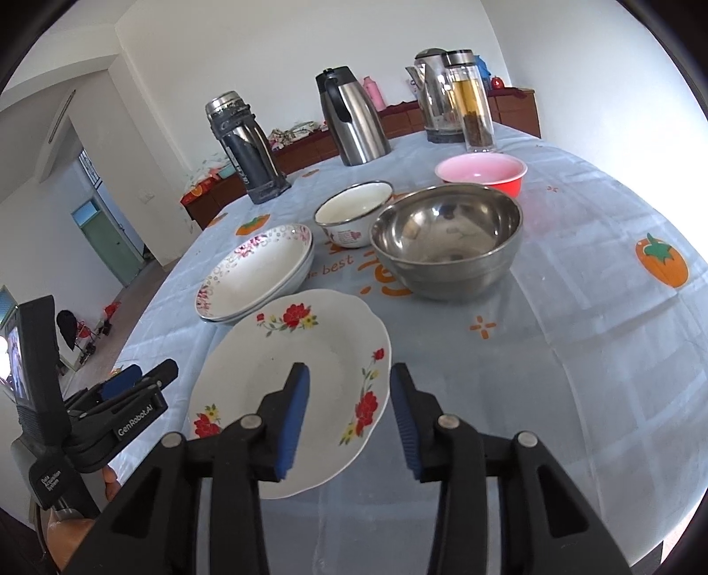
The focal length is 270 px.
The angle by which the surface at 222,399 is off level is 40°.
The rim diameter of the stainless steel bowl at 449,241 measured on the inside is 11.7 centimetres.
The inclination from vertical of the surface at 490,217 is 54°.
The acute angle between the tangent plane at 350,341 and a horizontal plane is 39°.
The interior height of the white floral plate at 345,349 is 2.7 centimetres.
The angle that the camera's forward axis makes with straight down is 53°.
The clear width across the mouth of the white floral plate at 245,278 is 16.7 centimetres.
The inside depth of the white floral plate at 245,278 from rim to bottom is 3.4 centimetres.
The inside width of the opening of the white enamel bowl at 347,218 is 10.0 centimetres.
